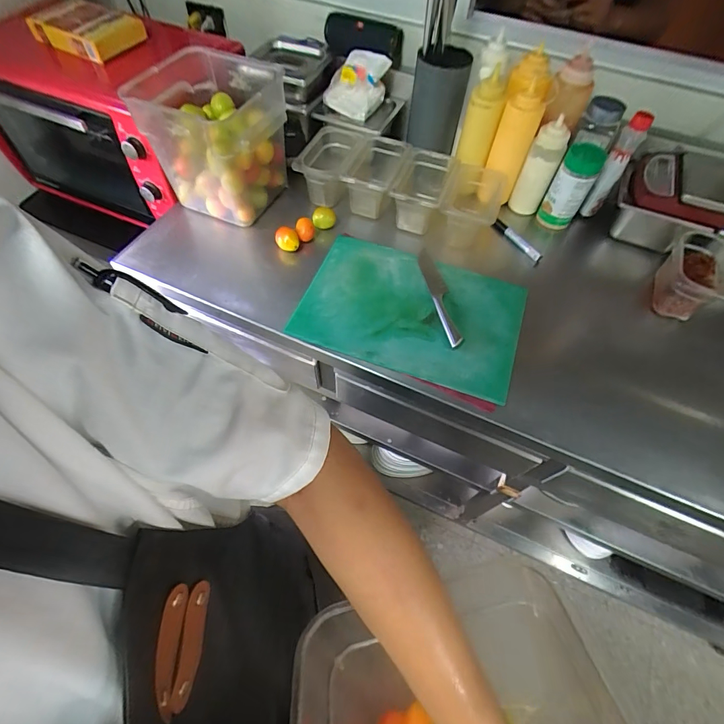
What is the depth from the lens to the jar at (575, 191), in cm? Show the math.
Opposite edges: (593, 143), (549, 229)
Actual size across the view: about 20.0 cm
Size in pixels = sqrt((593 - 549)^2 + (229 - 143)^2) = 97 px
Focal length: about 390 px
Distance from the camera = focal length * actual size / size in pixels = 390 * 20.0 / 97 = 80.4 cm
